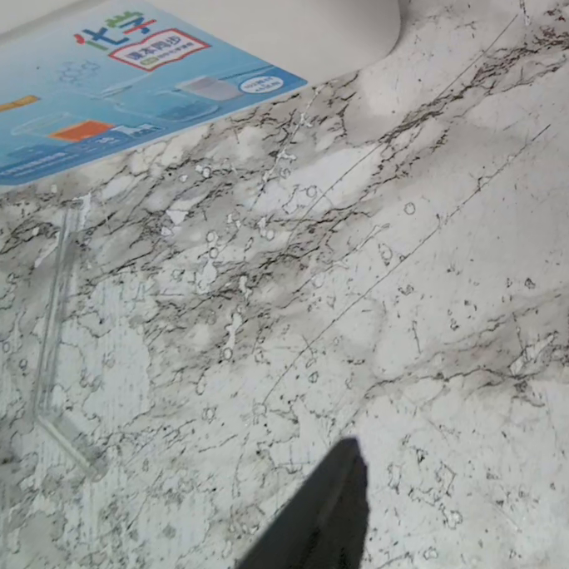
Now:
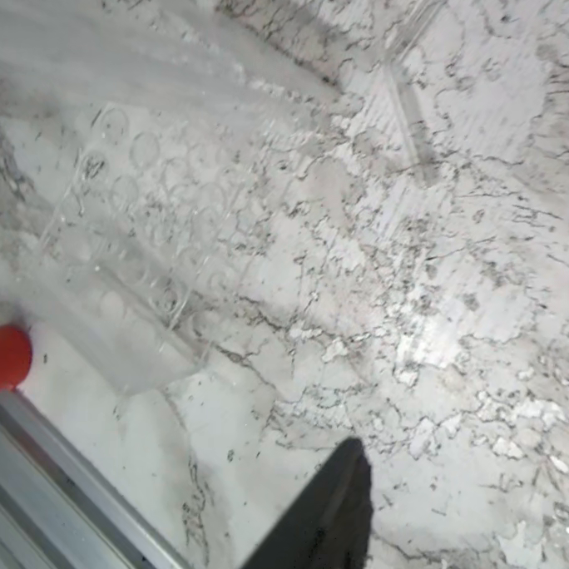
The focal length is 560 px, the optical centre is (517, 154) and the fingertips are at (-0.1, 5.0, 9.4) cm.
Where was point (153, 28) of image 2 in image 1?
out of view
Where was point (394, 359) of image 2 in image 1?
out of view
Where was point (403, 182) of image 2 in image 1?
[87, 486]
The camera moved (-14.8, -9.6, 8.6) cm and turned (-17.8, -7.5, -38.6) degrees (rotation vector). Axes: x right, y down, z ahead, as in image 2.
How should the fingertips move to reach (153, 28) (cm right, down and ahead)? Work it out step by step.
Same point in image 1: out of view, so can't triangulate
Estimated depth ≈ 26.8 cm
Right of the camera ≈ -17.4 cm
Down from the camera ≈ -5.6 cm
Offset = (right, down, depth) - fingertips = (-17.4, -5.6, 26.8) - (-0.1, 5.0, 9.4) = (-17.3, -10.6, 17.4) cm
Is that point where the fingertips would close? no
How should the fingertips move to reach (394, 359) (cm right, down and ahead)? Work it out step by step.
Same point in image 1: out of view, so can't triangulate
Estimated depth ≈ 22.3 cm
Right of the camera ≈ -4.9 cm
Down from the camera ≈ 7.7 cm
Offset = (right, down, depth) - fingertips = (-4.9, 7.7, 22.3) - (-0.1, 5.0, 9.4) = (-4.8, 2.7, 12.9) cm
Is that point where the fingertips would close? no
